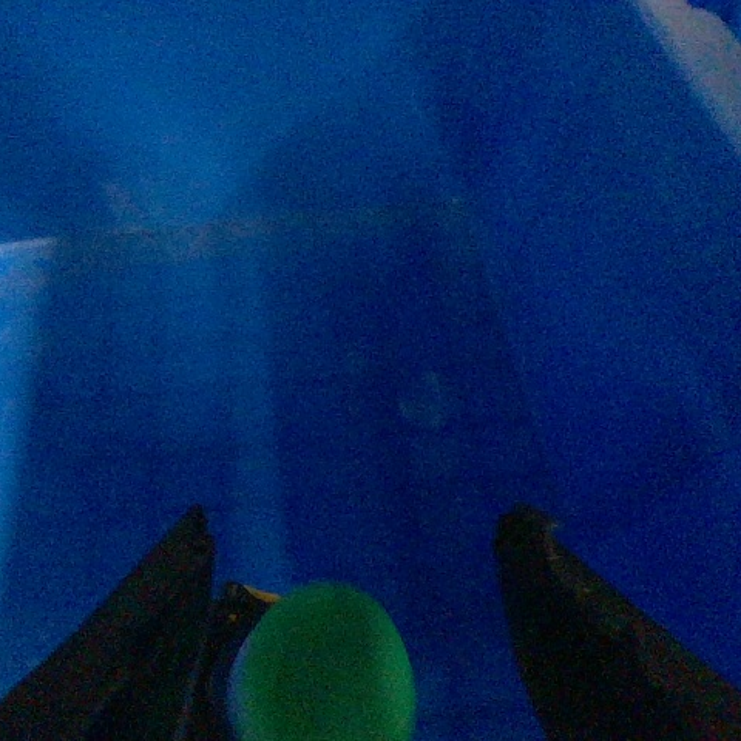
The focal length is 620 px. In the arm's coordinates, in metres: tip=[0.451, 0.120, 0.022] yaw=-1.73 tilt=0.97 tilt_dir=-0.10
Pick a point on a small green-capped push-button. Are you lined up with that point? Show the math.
Small green-capped push-button: at (320, 676)
Spot straight below the gripper: (349, 612)
Gap right in the image ≈ -0.005 m
Gap up in the image ≈ -0.023 m
Image right, in the arm's axes = (cos(yaw), sin(yaw)) = (cos(-1.73), sin(-1.73)) = (-0.159, -0.987)
Image up, in the arm's axes = (-sin(yaw), cos(yaw)) = (0.987, -0.159)
Move = gap right · image right + gap up · image up = -0.005 · (-0.159, -0.987) + (-0.023) · (0.987, -0.159) = (-0.022, 0.009) m
New position = tip + move = (0.451, 0.120) + (-0.022, 0.009) = (0.429, 0.129) m
Length of the move = √((-0.022)² + 0.009²) = 0.024 m
Lined up (within 0.02 m)? 0.024 ≥ 0.02, so no
